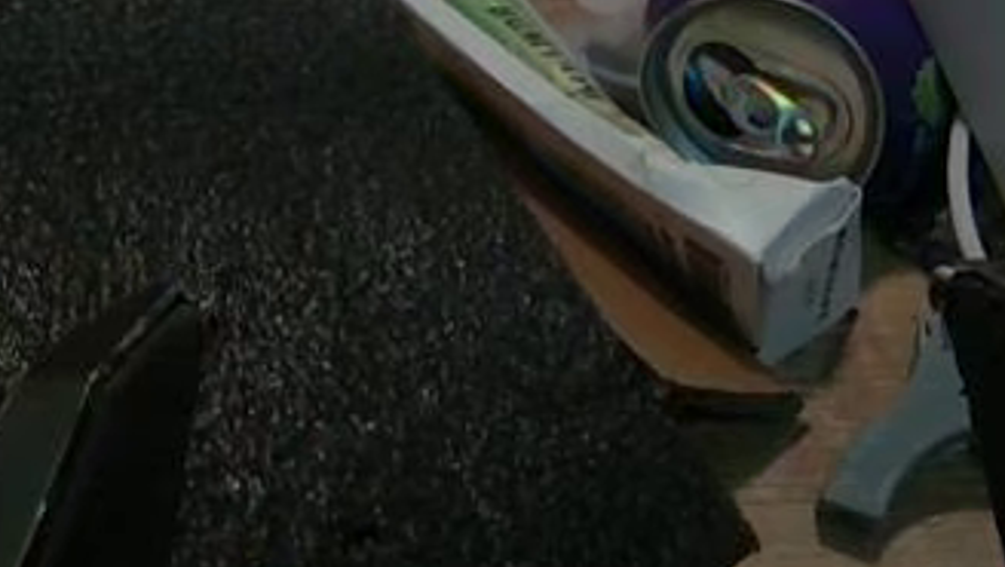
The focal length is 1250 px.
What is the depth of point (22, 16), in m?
0.182
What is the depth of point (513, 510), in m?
0.157
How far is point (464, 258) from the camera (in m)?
0.186
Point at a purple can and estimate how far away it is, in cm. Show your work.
Position in the image: (788, 56)
Edges: (646, 54), (908, 4)
Size in the image = sqrt((908 - 646)^2 + (54 - 4)^2) = 267 px
Actual size ≈ 5.2 cm
Distance from the camera = focal length * actual size / size in the image = 1250 * 5.2 / 267 = 24.3 cm
